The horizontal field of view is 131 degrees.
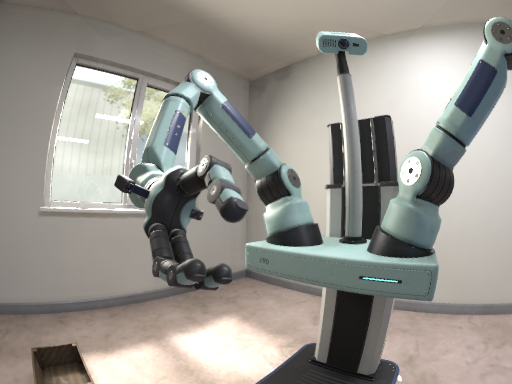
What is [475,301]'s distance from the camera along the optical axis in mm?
1050

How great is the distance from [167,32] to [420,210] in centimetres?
254.6

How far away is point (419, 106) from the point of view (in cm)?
151.0

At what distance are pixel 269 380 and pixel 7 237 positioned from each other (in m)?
1.98

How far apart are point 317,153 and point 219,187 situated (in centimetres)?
216.1

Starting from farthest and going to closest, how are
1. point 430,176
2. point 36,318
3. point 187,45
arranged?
point 187,45 → point 36,318 → point 430,176

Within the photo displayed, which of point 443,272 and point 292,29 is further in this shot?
point 292,29

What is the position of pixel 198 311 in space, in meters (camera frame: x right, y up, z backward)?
(-0.503, -1.044, -1.720)

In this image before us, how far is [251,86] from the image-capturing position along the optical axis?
9.586ft

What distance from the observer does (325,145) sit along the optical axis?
85.04 inches

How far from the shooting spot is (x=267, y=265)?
58.3 cm

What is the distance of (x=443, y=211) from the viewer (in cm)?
137.2

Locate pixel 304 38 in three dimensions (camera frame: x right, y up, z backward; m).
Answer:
(0.516, 1.633, -1.954)

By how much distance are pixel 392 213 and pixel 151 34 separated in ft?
8.50

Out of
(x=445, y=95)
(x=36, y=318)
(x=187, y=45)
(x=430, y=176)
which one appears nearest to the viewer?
(x=430, y=176)

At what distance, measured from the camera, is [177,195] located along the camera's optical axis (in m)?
0.28

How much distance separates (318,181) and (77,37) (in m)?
2.80

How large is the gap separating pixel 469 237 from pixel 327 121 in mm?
1755

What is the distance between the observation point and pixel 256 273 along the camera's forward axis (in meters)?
2.67

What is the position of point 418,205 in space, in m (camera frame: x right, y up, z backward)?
(0.352, -0.029, -0.396)

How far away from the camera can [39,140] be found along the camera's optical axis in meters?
1.13

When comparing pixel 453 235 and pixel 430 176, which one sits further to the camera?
pixel 453 235

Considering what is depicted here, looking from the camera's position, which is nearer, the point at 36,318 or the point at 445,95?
the point at 36,318
